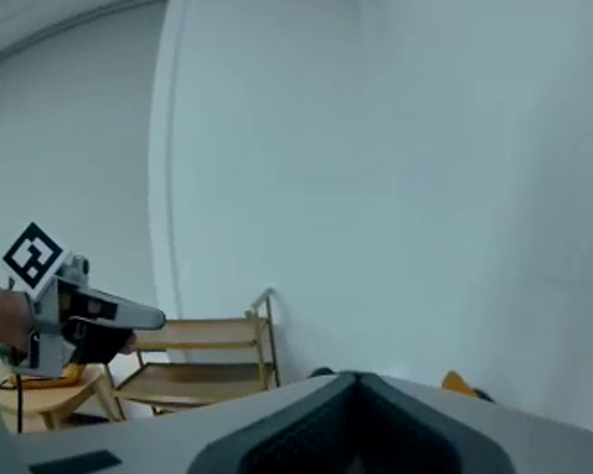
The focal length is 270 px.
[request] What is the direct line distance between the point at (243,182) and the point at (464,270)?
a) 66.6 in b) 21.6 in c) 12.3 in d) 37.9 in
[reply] d
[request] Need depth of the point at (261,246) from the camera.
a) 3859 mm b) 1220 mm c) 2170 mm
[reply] b
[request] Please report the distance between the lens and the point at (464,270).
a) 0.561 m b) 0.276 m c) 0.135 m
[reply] a
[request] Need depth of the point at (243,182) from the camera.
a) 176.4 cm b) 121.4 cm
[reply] b
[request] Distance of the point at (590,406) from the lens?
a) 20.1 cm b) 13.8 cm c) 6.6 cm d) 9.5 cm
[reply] a
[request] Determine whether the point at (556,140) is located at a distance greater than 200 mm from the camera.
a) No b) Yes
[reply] b
